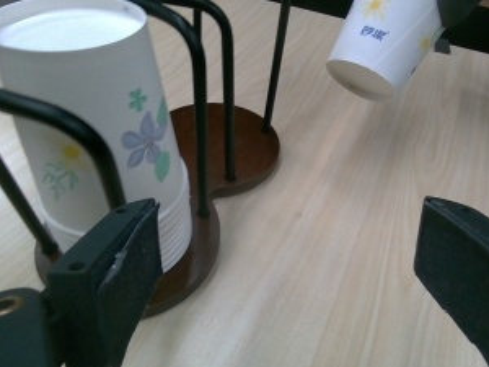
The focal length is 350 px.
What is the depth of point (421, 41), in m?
0.220
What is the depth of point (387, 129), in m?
0.328
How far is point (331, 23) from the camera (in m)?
0.504
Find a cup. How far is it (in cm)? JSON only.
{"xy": [392, 28], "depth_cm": 21.3}
